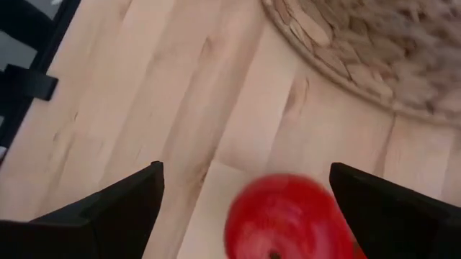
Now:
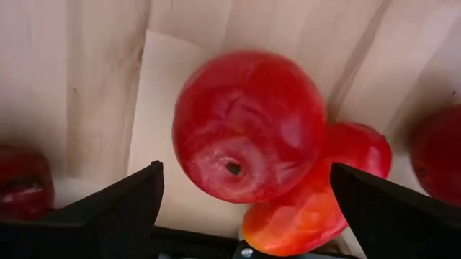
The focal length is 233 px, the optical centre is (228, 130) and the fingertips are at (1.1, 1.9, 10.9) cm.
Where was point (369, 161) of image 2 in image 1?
out of view
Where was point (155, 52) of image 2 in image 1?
[214, 176]
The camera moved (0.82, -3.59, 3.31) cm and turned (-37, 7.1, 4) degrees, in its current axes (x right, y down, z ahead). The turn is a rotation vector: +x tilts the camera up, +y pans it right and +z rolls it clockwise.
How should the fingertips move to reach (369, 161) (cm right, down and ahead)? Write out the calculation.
Same point in image 1: out of view, so can't triangulate
Estimated depth ≈ 13.8 cm
Right of the camera = (x − centre x) × depth ÷ focal length = (369 − 228) × 13.8 ÷ 233 = 8.4 cm
Down from the camera = (y − centre y) × depth ÷ focal length = (161 − 130) × 13.8 ÷ 233 = 1.8 cm
From the fingertips = (right, down, depth) − fingertips = (8.4, 1.8, 13.8) − (1.1, 1.9, 10.9) = (7.3, -0.1, 2.9) cm
Would closing now pinch that exact spot? no
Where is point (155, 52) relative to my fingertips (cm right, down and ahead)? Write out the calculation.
Same point in image 1: (214, 176)
Lens distortion: small
Corrected for the turn = (214, 176) rotated by (37, -7.1, -4) degrees = (179, 19)
Shift in y = 19 − 52 = -33 px
Pixels from centre = 19 − 130 = -111 px
Depth = (focal length × move down − pixels from centre × move ahead) ÷ shift = (233 × (-3.59) − (-111) × 3.31) ÷ (-33) = (-836.47 − (-367.41)) ÷ (-33) = -469.06 ÷ (-33) = 14.2 cm
Right of the camera = (x − centre x) × depth ÷ focal length = (155 − 228) × 14.2 ÷ 233 = -4.4 cm
Down from the camera = (y − centre y) × depth ÷ focal length = (52 − 130) × 14.2 ÷ 233 = -4.8 cm
From the fingertips = (right, down, depth) − fingertips = (-4.4, -4.8, 14.2) − (1.1, 1.9, 10.9) = (-5.5, -6.7, 3.3) cm
Would closing now pinch that exact spot? no
